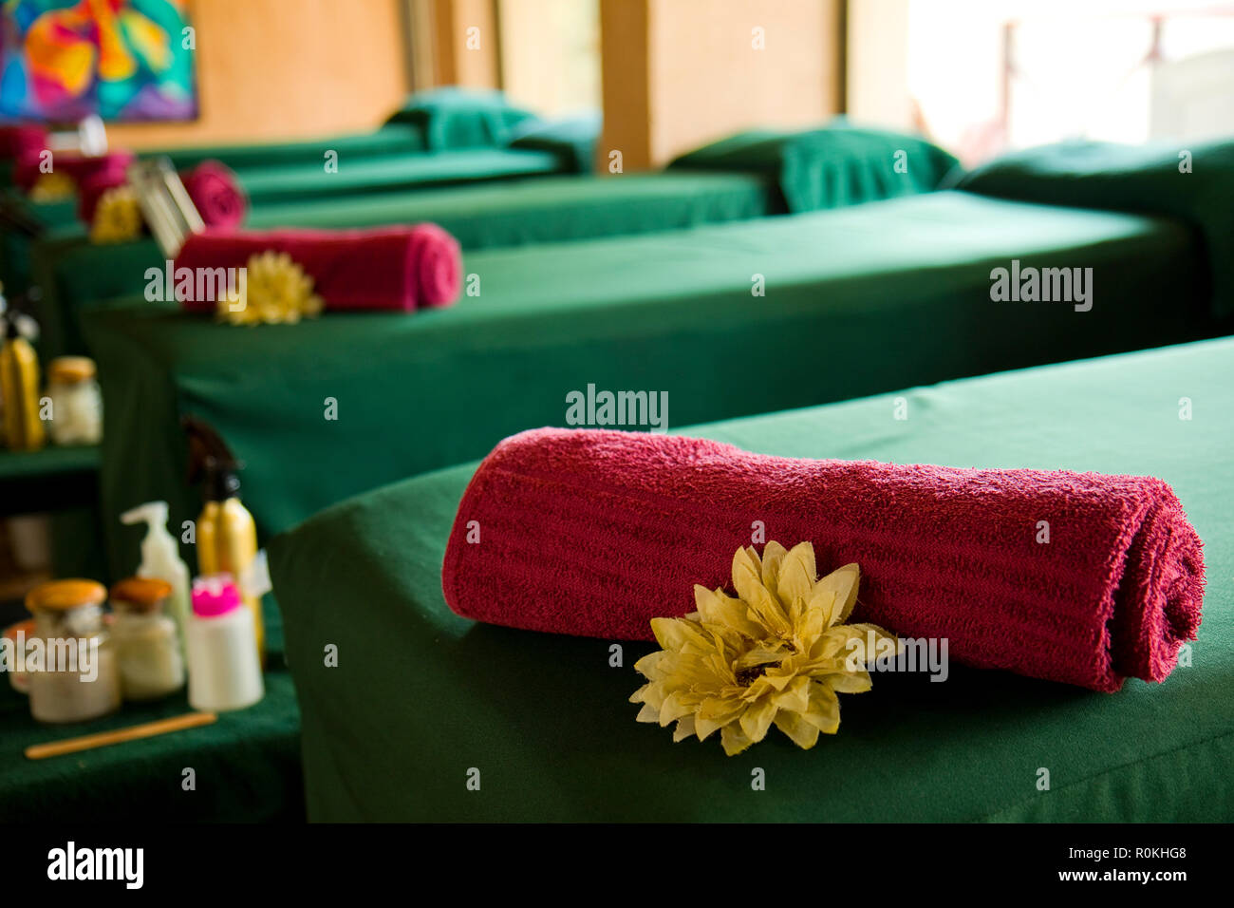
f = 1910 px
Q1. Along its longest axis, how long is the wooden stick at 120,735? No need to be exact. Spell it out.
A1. Sixteen centimetres.

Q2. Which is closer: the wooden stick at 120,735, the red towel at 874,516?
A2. The red towel.

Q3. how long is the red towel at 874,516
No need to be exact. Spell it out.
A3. Forty-three centimetres.

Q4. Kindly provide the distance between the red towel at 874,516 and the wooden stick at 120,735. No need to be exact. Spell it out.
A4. Seventy-three centimetres.

